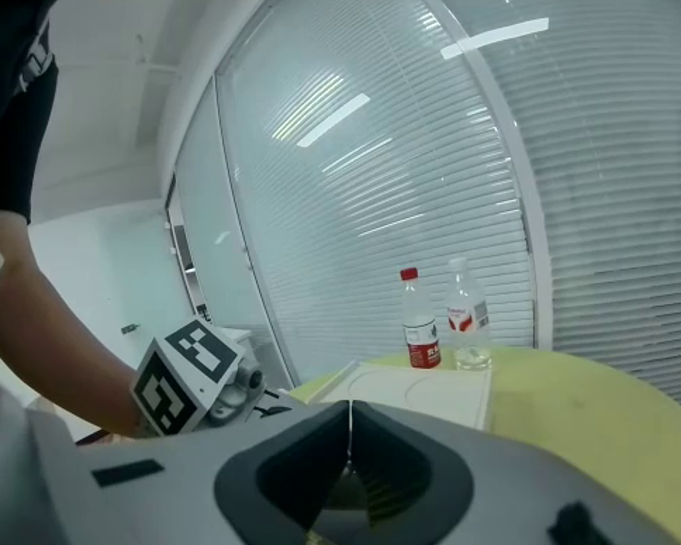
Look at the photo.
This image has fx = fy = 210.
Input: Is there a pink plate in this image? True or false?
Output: False.
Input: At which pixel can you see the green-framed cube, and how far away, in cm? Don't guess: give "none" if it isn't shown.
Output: none
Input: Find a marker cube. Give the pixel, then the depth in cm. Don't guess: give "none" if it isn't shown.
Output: (189, 373), 11.9 cm
